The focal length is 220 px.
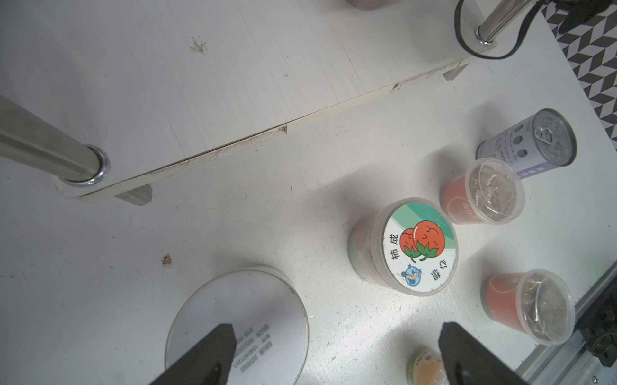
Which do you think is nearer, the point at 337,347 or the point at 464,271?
the point at 337,347

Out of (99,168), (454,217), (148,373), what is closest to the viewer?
(99,168)

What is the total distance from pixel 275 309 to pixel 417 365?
201mm

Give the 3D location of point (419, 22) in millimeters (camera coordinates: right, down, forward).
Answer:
(116, -220, 274)

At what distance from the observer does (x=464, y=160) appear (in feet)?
1.11

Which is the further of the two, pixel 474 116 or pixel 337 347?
pixel 474 116

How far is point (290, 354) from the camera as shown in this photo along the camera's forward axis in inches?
5.62

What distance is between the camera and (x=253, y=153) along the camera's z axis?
259 millimetres

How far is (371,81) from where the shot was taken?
240mm

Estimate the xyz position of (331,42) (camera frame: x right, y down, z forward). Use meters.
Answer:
(0.005, -0.169, 0.236)

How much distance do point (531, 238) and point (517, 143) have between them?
15.9cm

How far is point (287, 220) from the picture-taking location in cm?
25.5

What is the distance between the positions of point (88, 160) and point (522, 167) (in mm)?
451

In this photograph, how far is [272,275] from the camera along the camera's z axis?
14.9cm

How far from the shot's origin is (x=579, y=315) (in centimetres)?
33.7

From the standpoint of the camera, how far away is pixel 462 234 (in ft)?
1.03

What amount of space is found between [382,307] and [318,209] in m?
0.14
